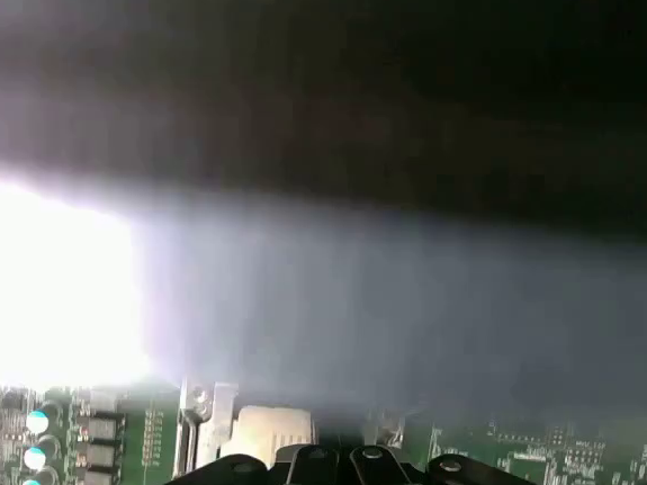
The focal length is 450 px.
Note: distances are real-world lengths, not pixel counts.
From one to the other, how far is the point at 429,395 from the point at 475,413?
0.020 meters

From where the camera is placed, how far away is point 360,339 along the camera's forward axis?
0.580 ft

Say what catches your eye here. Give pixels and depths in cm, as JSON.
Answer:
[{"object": "cpu", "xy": [272, 432], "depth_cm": 16.4}]

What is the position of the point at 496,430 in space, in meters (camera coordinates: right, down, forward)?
(0.069, 0.075, 0.176)

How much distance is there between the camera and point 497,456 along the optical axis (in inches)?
6.86

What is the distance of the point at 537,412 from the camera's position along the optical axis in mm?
177

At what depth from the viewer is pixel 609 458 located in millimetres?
174

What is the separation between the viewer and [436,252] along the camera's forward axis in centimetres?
17.3

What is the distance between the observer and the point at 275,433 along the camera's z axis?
0.164m

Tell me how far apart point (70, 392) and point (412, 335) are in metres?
0.135

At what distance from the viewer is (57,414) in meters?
0.166

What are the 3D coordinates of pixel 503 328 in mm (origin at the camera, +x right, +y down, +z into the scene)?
(71, 34, 176)

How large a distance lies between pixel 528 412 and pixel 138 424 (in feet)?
0.503

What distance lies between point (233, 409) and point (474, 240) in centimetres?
11.1

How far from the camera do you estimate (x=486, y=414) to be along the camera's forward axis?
0.177 metres
